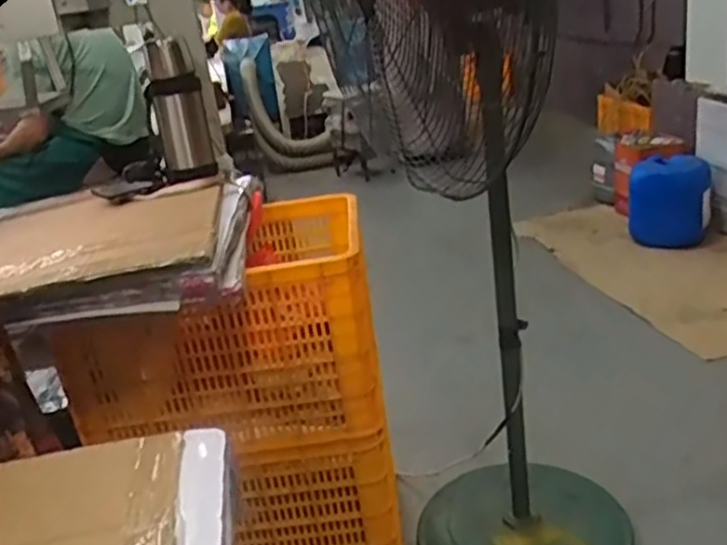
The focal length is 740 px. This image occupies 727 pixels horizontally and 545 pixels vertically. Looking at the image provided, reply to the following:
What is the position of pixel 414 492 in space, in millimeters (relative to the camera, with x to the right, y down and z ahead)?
(139, 600, 2023)

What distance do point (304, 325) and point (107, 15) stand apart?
2.971 ft

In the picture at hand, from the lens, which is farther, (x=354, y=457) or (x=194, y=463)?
(x=354, y=457)

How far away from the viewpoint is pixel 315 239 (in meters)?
1.80

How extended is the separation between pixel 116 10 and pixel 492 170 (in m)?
0.99

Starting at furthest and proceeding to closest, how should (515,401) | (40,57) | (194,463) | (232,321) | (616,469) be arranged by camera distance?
(40,57)
(616,469)
(515,401)
(232,321)
(194,463)

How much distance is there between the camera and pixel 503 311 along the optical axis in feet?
5.07

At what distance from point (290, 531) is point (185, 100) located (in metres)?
1.01

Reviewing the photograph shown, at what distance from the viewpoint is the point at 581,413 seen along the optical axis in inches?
74.05

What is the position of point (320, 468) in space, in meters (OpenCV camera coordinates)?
(-0.093, 0.426, 1.612)

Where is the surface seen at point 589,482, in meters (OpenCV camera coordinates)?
(0.555, 0.515, 1.819)

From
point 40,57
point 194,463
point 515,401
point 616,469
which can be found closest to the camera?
point 194,463

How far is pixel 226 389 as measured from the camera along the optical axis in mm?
1533

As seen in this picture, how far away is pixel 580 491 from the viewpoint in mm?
1802

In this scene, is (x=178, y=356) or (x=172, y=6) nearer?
(x=178, y=356)

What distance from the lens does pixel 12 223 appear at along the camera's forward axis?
1.63 meters

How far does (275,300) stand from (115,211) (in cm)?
40.0

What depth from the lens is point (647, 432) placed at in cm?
187.6

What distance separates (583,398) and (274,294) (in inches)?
35.39

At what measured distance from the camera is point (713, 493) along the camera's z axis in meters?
1.78

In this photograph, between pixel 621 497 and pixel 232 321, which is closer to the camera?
pixel 232 321

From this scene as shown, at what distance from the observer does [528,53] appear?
100.5 cm

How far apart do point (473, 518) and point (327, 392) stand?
21.58 inches
